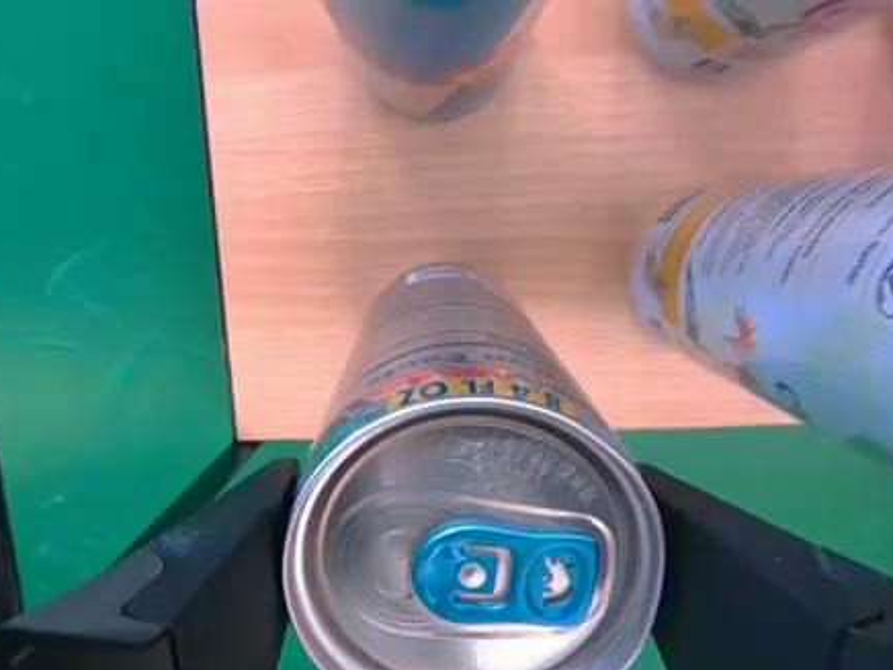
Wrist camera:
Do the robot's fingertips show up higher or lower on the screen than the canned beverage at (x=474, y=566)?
higher

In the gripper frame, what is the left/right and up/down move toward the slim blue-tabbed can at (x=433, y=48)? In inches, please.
0.2 to the left, 2.8 up

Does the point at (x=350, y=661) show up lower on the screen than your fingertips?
yes

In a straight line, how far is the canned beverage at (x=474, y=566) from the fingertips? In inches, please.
0.9

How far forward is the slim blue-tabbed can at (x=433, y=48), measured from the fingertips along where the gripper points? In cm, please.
4.0

